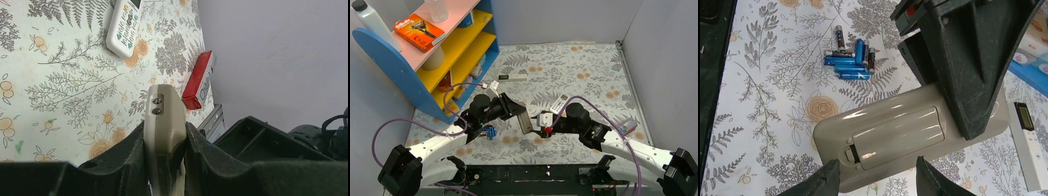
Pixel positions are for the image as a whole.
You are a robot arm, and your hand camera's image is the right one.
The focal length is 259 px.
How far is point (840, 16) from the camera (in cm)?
38.6
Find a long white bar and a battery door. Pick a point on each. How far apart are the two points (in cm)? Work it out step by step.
Long white bar: pixel (1031, 143), depth ≈ 41.7 cm
Battery door: pixel (896, 135), depth ≈ 15.8 cm
Gap in the image plane ≈ 23.7 cm
Depth gap = 41.7 - 15.8 = 25.9 cm
Total distance = √(gap in the image plane² + depth gap²) = √(23.7² + 25.9²) = 35.1 cm
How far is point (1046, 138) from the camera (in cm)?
48.0
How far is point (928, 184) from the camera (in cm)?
11.0
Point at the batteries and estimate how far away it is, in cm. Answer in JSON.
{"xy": [848, 60], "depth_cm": 35.3}
